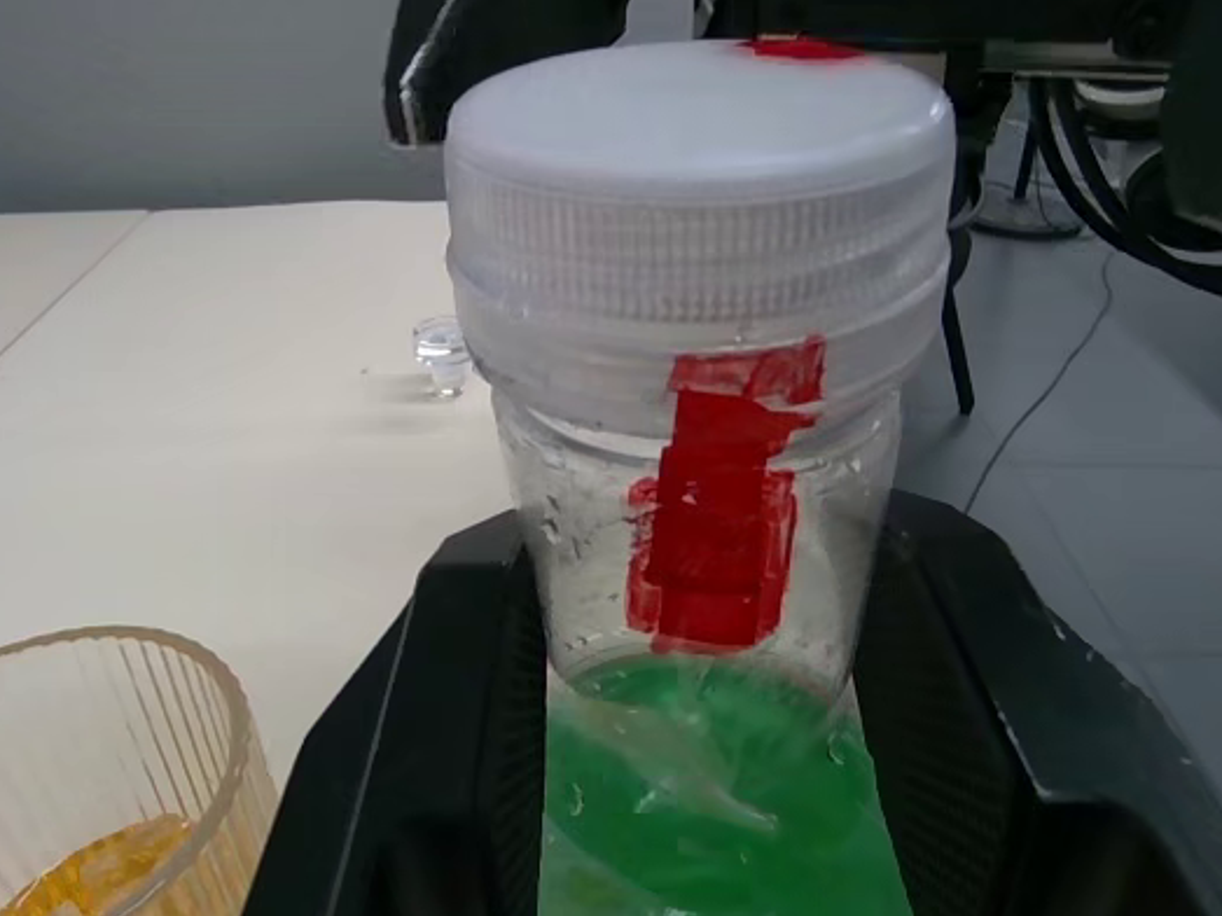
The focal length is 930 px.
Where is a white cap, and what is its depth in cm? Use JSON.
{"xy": [657, 204], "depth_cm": 5.5}
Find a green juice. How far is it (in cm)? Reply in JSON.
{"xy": [720, 865], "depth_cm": 9.3}
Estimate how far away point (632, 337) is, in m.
0.060
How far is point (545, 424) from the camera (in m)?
0.068
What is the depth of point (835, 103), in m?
0.062
